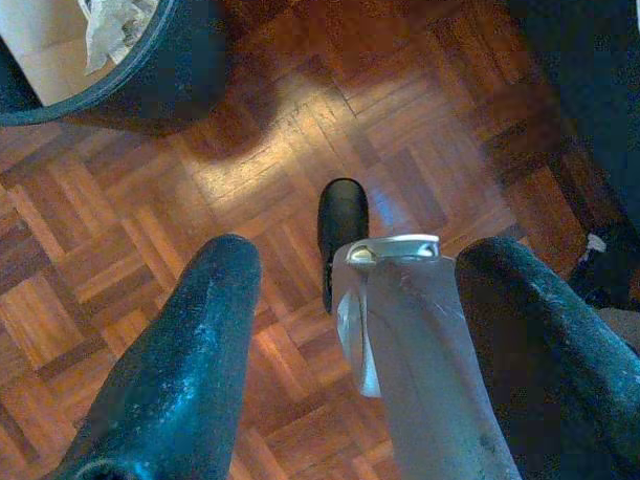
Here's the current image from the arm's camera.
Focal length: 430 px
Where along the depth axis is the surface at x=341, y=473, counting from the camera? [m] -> 0.666
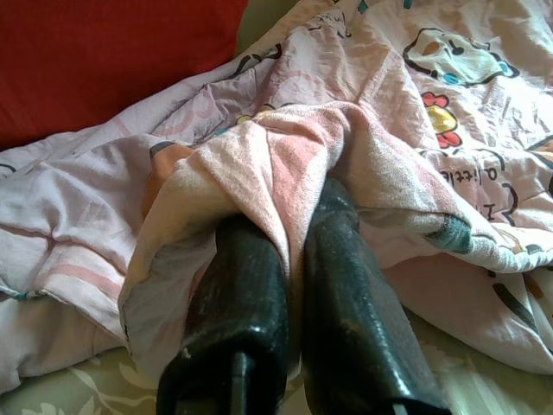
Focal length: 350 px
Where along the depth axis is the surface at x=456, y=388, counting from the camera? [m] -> 0.300
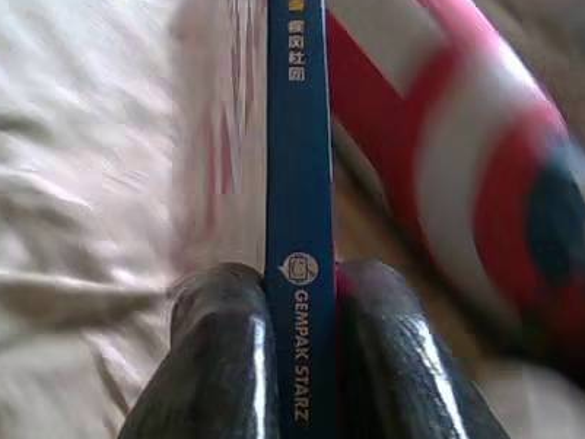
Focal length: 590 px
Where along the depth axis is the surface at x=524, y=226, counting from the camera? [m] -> 0.588
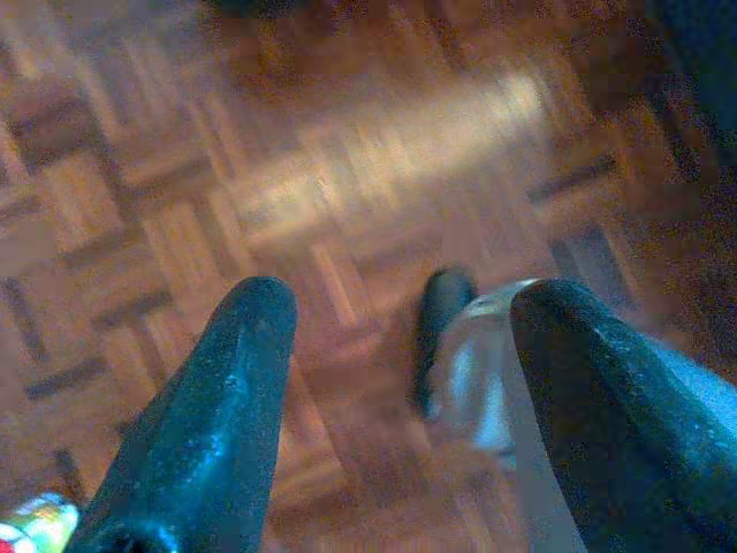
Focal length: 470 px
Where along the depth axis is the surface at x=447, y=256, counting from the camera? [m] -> 0.626
